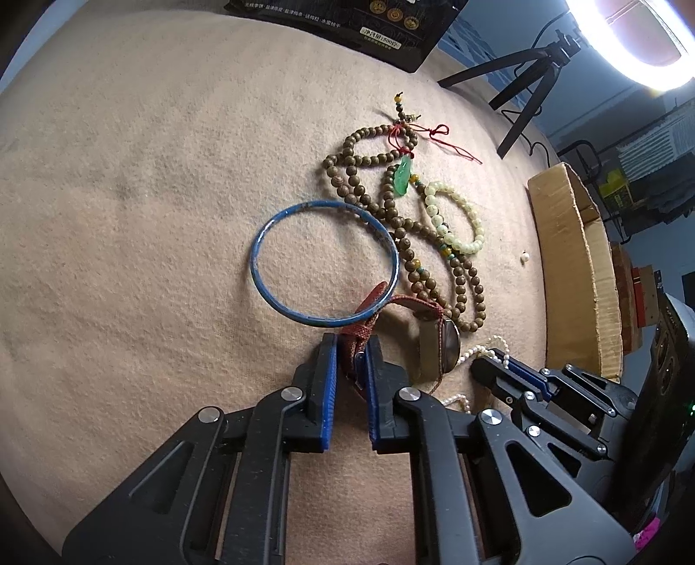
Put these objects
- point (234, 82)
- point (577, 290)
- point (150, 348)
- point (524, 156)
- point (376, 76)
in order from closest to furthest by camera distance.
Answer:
point (150, 348) < point (234, 82) < point (577, 290) < point (376, 76) < point (524, 156)

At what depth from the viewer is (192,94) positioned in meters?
0.125

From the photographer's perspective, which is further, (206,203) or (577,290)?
(577,290)

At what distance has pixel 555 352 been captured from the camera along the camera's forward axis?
0.195 metres

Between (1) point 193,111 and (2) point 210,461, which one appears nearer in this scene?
(2) point 210,461

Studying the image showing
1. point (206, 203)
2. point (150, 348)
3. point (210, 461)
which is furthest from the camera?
point (206, 203)

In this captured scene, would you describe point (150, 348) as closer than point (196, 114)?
Yes

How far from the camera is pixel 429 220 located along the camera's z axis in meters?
0.178

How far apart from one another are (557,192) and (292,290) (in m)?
0.292

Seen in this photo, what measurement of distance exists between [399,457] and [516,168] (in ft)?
1.139

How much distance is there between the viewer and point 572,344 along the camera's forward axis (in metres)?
0.176

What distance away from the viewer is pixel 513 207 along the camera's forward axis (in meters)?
0.240

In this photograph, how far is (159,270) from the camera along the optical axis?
0.328ft

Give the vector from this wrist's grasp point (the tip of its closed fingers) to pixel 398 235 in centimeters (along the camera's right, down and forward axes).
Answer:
(2.8, -5.6, 1.8)

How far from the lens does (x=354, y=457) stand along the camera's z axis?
0.372 ft

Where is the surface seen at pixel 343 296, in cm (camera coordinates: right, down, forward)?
(-0.2, 1.1, 13.5)

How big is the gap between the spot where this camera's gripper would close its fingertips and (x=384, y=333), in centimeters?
2.1

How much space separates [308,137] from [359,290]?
101 mm

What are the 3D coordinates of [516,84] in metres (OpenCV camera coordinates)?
(0.243, -0.274, 0.256)

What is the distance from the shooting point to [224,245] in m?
0.116

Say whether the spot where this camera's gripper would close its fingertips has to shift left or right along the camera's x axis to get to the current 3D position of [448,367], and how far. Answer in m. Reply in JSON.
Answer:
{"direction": "right", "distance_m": 0.052}

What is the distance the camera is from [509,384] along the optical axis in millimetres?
134

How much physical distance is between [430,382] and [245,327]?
10.2 centimetres

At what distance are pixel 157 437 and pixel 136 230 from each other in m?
0.098

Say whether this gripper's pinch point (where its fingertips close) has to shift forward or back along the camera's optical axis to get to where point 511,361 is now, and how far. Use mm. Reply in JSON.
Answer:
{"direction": "forward", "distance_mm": 20}

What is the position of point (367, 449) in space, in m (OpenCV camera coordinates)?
(0.010, 0.091, 0.117)

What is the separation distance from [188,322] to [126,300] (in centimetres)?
3.3
